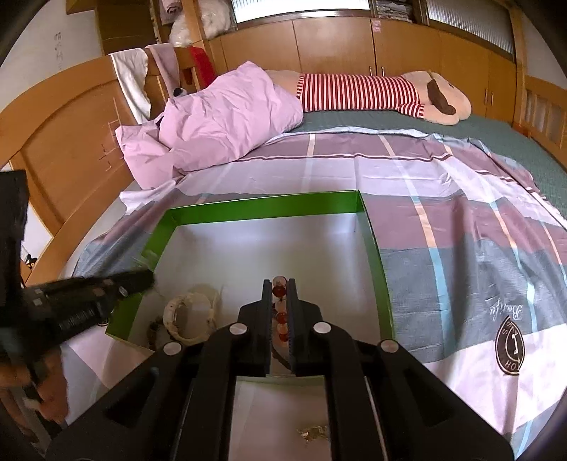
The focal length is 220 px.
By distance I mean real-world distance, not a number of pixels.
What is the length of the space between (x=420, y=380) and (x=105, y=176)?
2.291 feet

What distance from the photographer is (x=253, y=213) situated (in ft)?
0.950

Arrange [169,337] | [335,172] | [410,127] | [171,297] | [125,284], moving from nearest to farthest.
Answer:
[125,284] → [169,337] → [171,297] → [335,172] → [410,127]

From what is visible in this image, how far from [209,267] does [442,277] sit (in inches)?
12.52

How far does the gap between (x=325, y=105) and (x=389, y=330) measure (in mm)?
856

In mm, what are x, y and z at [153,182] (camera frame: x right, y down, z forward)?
(-298, -113, 444)

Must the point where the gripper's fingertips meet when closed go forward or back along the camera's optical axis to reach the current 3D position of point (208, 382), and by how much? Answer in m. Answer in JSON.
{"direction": "back", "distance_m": 0.080}

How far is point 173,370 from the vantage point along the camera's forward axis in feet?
0.171

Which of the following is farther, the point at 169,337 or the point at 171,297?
the point at 171,297

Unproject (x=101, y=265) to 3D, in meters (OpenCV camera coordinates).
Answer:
(-0.345, 0.067, 0.312)

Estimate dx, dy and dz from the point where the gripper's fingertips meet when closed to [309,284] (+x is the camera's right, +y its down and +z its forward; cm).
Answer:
(3.3, 2.8, 12.5)

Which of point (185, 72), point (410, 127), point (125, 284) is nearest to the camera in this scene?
point (125, 284)

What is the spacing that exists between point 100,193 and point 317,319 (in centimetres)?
63.6

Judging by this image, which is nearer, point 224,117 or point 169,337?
point 169,337

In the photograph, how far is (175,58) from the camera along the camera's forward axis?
0.585 metres

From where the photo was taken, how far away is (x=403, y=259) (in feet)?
0.825

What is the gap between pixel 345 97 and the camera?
0.727 metres

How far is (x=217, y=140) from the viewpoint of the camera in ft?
1.642

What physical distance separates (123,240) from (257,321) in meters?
0.401

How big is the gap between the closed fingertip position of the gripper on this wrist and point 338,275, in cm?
14.5

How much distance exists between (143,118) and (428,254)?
81.3cm

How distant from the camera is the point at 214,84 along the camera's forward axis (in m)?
0.570

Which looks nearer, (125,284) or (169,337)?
(125,284)

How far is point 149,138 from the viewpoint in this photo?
472 mm

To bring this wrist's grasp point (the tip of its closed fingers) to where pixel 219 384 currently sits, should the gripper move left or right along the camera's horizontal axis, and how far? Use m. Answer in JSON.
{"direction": "left", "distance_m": 0.018}

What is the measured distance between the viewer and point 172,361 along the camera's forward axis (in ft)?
0.184

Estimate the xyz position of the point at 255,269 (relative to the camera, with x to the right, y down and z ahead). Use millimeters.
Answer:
(-32, 51, 283)
